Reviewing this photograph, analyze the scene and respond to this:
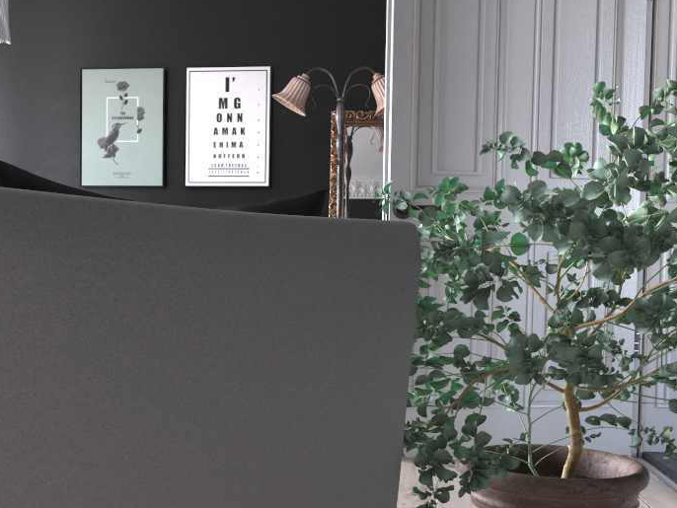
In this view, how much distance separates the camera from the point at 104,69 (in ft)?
26.1

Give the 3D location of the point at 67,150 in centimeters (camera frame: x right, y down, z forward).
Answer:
(-249, -95, 800)

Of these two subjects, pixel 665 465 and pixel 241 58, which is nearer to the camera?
pixel 665 465

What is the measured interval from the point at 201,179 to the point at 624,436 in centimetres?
507

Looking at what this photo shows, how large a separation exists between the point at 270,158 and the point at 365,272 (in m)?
6.65

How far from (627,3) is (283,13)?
4.69 metres

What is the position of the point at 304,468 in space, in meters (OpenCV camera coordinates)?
(-0.05, 0.30, 1.20)

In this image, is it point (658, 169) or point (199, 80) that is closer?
point (658, 169)

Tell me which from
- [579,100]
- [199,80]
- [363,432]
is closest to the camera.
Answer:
[363,432]

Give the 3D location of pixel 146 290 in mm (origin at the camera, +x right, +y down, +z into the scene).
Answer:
(-222, 42, 1002)

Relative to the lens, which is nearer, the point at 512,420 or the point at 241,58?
the point at 512,420

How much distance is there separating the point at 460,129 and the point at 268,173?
442 centimetres

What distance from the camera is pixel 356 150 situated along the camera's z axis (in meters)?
7.78

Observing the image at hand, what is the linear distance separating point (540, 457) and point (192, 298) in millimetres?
1194

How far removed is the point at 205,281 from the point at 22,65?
7.72 meters

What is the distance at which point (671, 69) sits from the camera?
3704 millimetres

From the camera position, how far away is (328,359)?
122 centimetres

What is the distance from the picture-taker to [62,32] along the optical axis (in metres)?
8.04

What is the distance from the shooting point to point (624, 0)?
367 cm

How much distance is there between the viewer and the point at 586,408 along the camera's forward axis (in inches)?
68.9

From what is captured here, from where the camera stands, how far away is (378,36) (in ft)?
25.8

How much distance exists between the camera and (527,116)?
141 inches

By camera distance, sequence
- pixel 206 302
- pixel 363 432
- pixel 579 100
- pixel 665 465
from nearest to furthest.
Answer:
1. pixel 206 302
2. pixel 363 432
3. pixel 665 465
4. pixel 579 100
